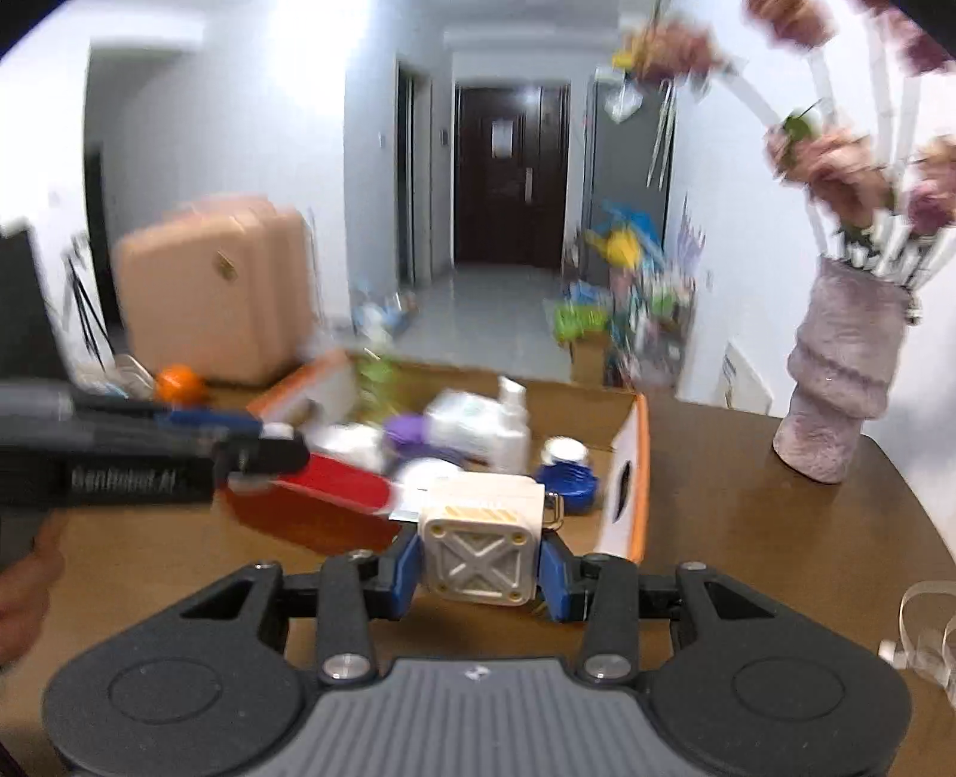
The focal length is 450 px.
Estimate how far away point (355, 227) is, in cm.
264.8
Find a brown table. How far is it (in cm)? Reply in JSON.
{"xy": [747, 508], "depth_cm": 37.0}
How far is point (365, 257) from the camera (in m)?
2.89
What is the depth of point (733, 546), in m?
0.33
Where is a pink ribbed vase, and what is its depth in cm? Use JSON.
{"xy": [836, 382], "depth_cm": 34.3}
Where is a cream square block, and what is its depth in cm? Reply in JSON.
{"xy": [478, 553], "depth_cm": 13.5}
